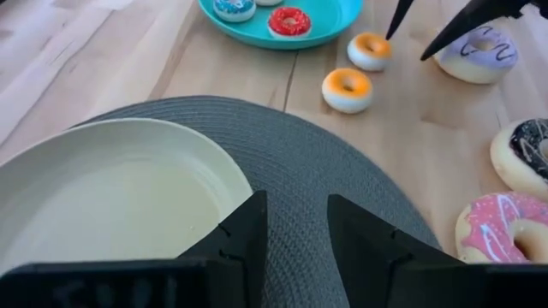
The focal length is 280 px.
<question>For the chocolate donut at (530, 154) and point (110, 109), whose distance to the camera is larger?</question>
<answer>point (110, 109)</answer>
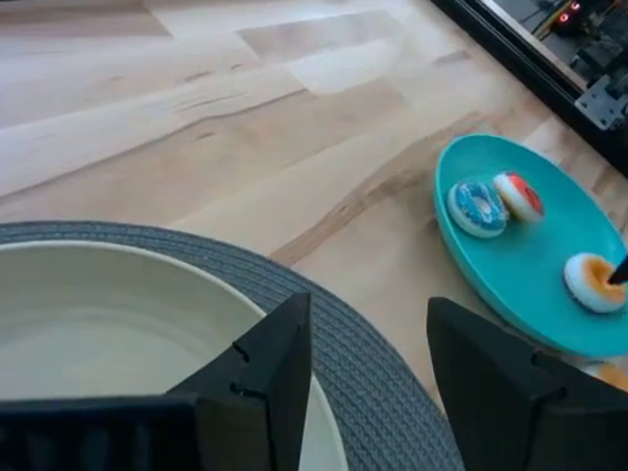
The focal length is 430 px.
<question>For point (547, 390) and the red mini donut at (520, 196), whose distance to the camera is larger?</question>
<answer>the red mini donut at (520, 196)</answer>
